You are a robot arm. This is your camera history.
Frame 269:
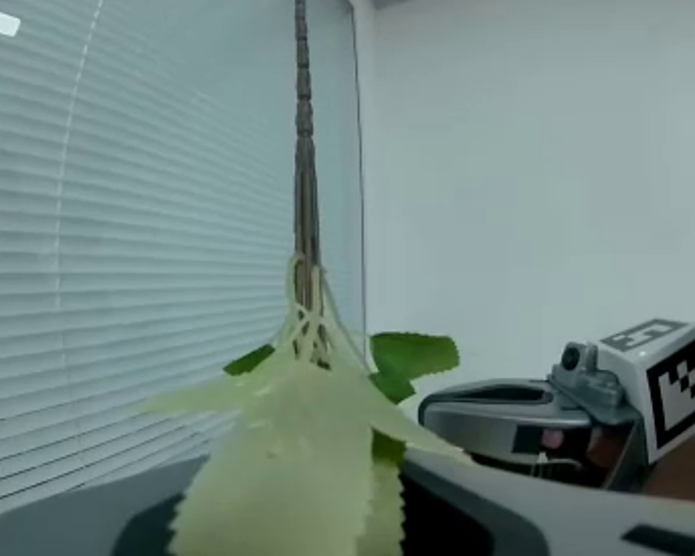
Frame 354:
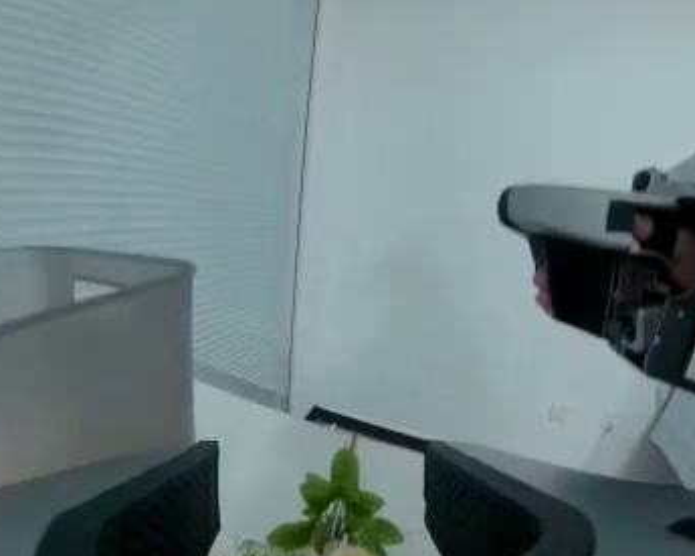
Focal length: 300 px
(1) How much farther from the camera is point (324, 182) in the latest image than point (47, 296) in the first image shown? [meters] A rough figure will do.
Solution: 0.86m
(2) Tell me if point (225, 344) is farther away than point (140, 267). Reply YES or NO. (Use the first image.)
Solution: YES
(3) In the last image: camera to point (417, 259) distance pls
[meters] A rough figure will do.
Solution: approx. 1.10m
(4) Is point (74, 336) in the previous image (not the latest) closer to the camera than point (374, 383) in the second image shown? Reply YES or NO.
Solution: YES
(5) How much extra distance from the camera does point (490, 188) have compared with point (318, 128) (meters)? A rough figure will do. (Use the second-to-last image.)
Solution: approx. 0.25m
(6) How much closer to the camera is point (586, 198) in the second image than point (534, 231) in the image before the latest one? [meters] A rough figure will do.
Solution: 0.89m
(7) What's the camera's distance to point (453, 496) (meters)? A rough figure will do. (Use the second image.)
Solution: approx. 0.07m
